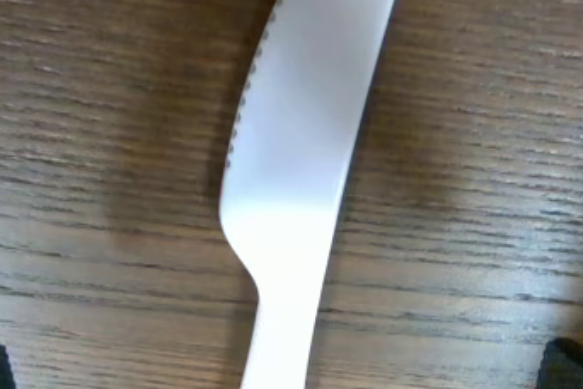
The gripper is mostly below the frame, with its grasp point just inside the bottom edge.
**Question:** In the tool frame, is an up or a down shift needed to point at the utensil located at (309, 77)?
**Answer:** Move the gripper up.

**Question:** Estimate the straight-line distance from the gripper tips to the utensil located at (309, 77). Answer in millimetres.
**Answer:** Close to 51 millimetres.

